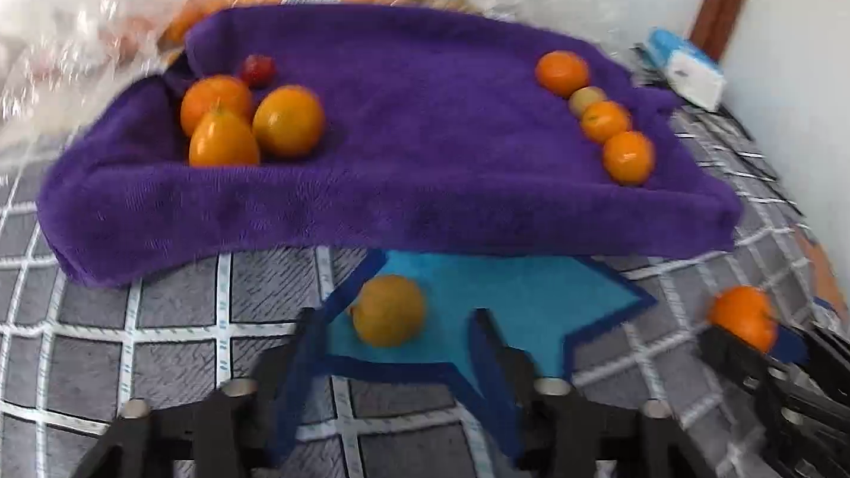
point-to-point distance the small red fruit seen at (257, 73)–the orange seen at (289, 116) (cm) ... 7.4
the small tan-brown round fruit seen at (389, 311) grasp width (cm) ... 2.5
lens-to-small red fruit seen at (257, 73) distance (cm) ... 19.9
the small tan-brown round fruit seen at (389, 311) depth (cm) ... 11.4
